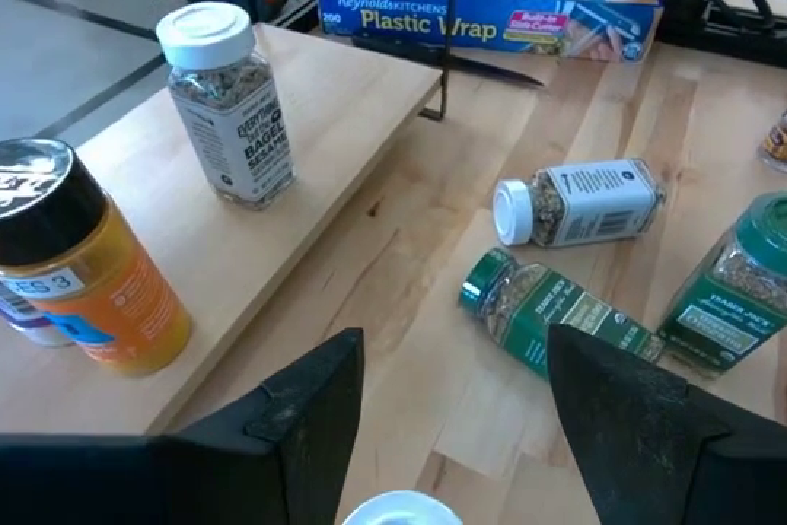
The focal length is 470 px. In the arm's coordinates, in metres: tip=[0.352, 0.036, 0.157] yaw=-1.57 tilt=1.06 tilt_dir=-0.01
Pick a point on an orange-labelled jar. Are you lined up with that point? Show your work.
Orange-labelled jar: at (28, 206)
Where the gripper would land if lowered straight down: (428, 518)
Gap right in the picture ≈ -0.131 m
Gap up in the picture ≈ 0.055 m
Picture right, in the arm's axes = (cos(yaw), sin(yaw)) = (cos(-1.57), sin(-1.57)) = (0.001, -1.000)
Picture up, in the arm's axes = (-sin(yaw), cos(yaw)) = (1.000, 0.001)
Move = gap right × picture right + gap up × picture up = -0.131 × (0.001, -1.000) + 0.055 × (1.000, 0.001) = (0.055, 0.131) m
New position = tip + move = (0.352, 0.036) + (0.055, 0.131) = (0.407, 0.167) m
Length of the move = √(0.055² + 0.131²) = 0.142 m
Lined up (within 0.02 m)? 0.142 ≥ 0.02, so no
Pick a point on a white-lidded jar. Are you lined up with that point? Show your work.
White-lidded jar: at (222, 82)
Where the gripper would land if lowered straight down: (428, 518)
Gap right in the picture ≈ -0.102 m
Gap up in the picture ≈ 0.164 m
Picture right, in the arm's axes = (cos(yaw), sin(yaw)) = (cos(-1.57), sin(-1.57)) = (0.001, -1.000)
Picture up, in the arm's axes = (-sin(yaw), cos(yaw)) = (1.000, 0.001)
Move = gap right × picture right + gap up × picture up = -0.102 × (0.001, -1.000) + 0.164 × (1.000, 0.001) = (0.164, 0.102) m
New position = tip + move = (0.352, 0.036) + (0.164, 0.102) = (0.516, 0.138) m
Length of the move = √(0.164² + 0.102²) = 0.193 m
Lined up (within 0.02 m)? 0.193 ≥ 0.02, so no
